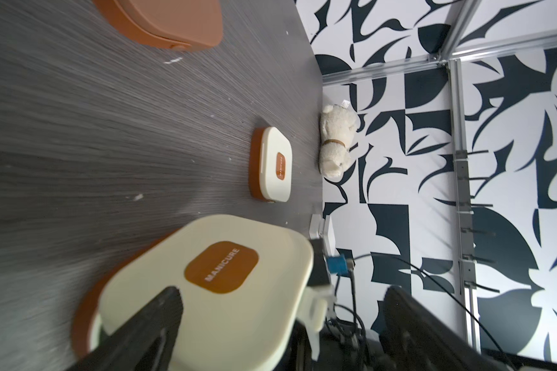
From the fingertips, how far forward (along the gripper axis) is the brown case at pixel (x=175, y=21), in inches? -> 5.1 inches
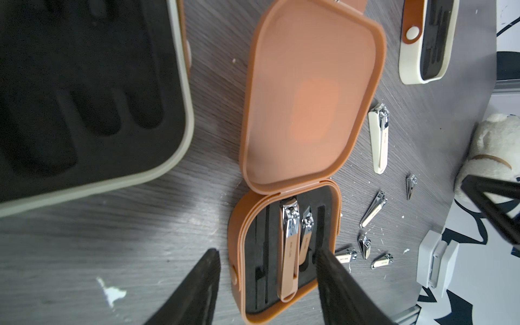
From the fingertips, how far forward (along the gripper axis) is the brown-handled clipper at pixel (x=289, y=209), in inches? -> 1.8 inches
